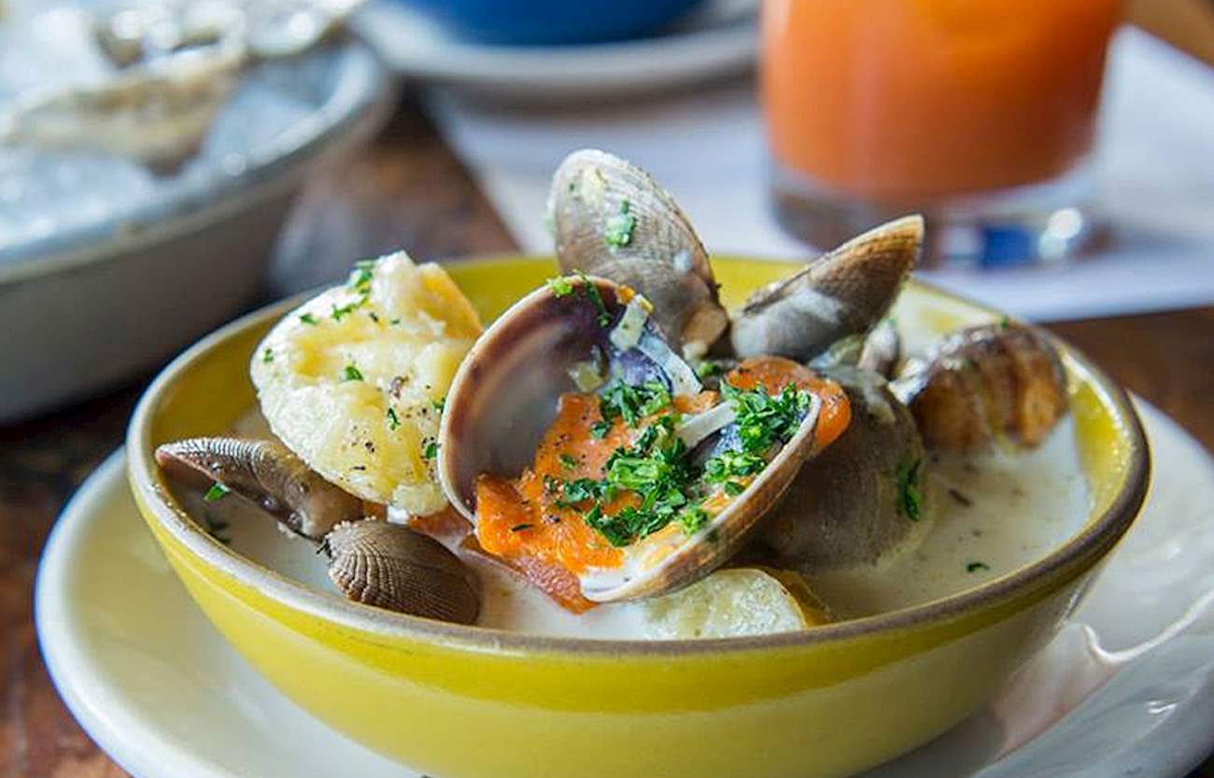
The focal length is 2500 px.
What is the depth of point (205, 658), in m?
0.392
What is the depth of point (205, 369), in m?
0.410
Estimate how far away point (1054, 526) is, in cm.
38.5
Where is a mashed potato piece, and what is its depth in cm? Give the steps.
Location: (369, 377)
Endpoints: (345, 487), (399, 254)
Size in pixels = sqrt((399 - 345)**2 + (487 - 254)**2) = 239 px
Physical size ~ 3.6 cm
Distance from the camera = focal length * physical size / size in pixels = 2500 * 3.6 / 239 = 37.7 cm
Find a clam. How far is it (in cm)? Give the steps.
Location: (558, 368)
Endpoints: (478, 343), (752, 528)
Size in pixels = sqrt((752 - 478)**2 + (528 - 343)**2) = 331 px
Physical size ~ 4.8 cm
Distance from the camera = focal length * physical size / size in pixels = 2500 * 4.8 / 331 = 36.3 cm
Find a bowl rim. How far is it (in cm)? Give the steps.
Location: (599, 646)
Endpoints: (141, 501), (1117, 537)
Size in pixels = sqrt((1117 - 141)**2 + (537 - 501)**2) = 977 px
Physical size ~ 13.3 cm
Distance from the camera = focal length * physical size / size in pixels = 2500 * 13.3 / 977 = 34.0 cm
